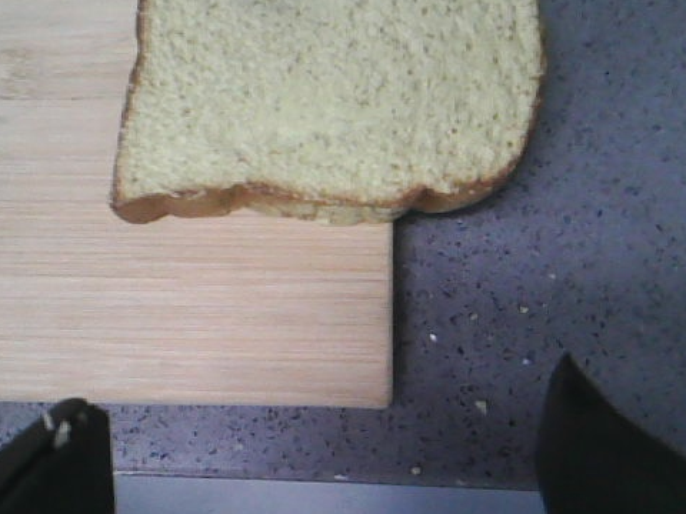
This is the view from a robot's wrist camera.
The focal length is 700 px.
### What is the depth value of the bread (mm)?
Approximately 242 mm.

### how far left right up down to get on the bread
(Unit: mm)
4 mm to the right, 43 mm up.

